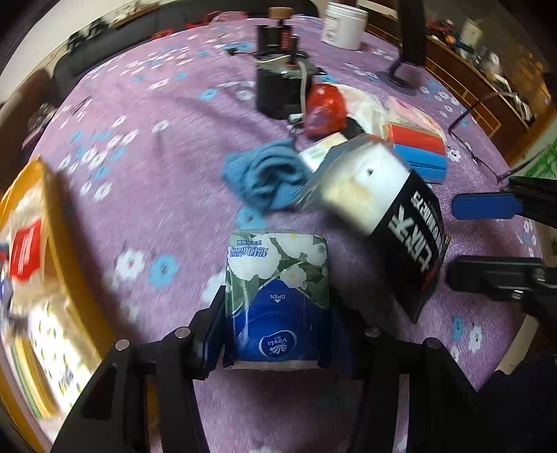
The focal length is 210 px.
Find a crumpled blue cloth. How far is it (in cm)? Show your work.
Position in the image: (268, 178)
Opposite edges: (258, 145), (277, 210)
Size in pixels = sqrt((277 - 258)^2 + (210 - 145)^2) = 68 px
Physical size: about 4.2 cm
Depth = focal length * physical size / size in pixels = 210 * 4.2 / 68 = 13.0 cm
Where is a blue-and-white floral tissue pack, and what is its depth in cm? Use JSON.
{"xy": [279, 300], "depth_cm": 9.9}
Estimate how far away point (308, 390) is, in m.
0.10
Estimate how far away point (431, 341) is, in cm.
6.2
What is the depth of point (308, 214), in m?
0.15
